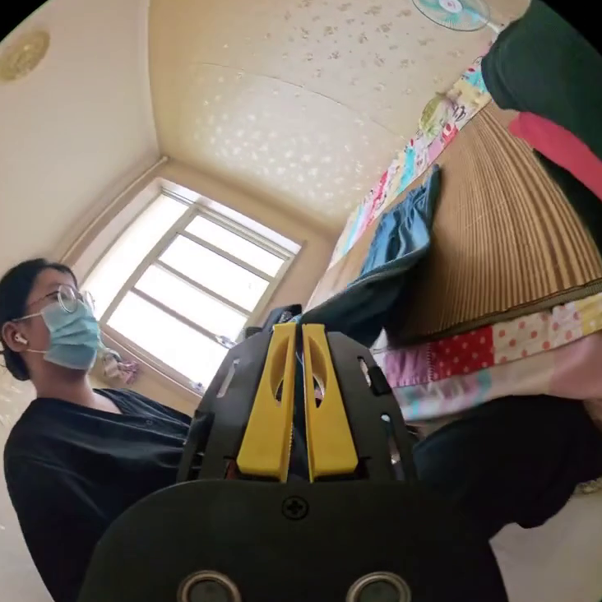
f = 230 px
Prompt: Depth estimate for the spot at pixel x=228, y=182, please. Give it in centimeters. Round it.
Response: Close to 257 cm.

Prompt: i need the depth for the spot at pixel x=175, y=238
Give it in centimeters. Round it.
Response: Roughly 249 cm from the viewpoint.

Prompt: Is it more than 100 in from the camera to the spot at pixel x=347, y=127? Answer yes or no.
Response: No

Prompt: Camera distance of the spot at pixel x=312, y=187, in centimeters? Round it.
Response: Approximately 221 cm.

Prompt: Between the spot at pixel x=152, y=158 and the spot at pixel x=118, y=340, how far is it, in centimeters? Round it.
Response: That's roughly 236 cm.

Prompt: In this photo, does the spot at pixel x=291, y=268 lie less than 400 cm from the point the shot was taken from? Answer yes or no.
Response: Yes

